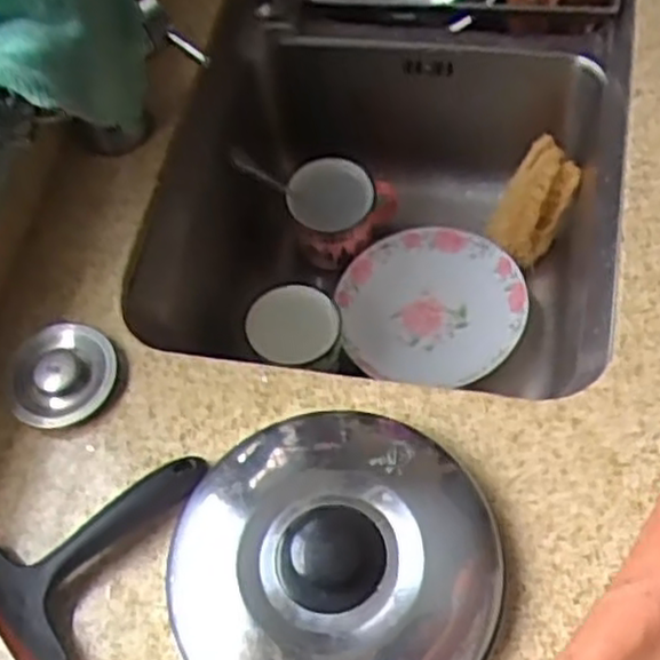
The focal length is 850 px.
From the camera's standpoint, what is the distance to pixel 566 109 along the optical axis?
0.833 m

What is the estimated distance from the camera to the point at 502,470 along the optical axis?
56.6cm

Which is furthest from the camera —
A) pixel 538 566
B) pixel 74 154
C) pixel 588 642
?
pixel 74 154

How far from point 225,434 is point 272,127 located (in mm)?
387

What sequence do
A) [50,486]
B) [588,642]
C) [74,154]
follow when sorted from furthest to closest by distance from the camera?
[74,154] > [50,486] > [588,642]

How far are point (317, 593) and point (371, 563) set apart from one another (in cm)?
3.8

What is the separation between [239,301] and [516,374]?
0.297 metres

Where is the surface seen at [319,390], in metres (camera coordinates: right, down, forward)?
(-0.007, 0.045, 0.615)

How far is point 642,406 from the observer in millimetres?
576

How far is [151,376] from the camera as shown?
63.6 cm

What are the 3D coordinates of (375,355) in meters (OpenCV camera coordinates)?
(0.047, 0.026, 0.859)

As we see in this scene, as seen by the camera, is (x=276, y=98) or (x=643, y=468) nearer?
(x=643, y=468)

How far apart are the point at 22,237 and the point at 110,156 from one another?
102 mm

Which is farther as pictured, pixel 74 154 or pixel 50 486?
pixel 74 154

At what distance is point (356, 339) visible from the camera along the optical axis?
85.8 cm

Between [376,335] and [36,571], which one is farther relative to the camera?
[376,335]

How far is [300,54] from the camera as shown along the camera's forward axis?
2.836 feet

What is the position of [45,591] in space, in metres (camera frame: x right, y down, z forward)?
(-0.188, 0.173, 0.551)

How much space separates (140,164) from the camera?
0.749 meters

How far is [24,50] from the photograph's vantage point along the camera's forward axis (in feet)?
1.575

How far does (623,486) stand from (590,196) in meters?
0.359

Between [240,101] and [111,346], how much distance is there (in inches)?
12.40

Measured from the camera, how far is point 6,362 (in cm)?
65.2
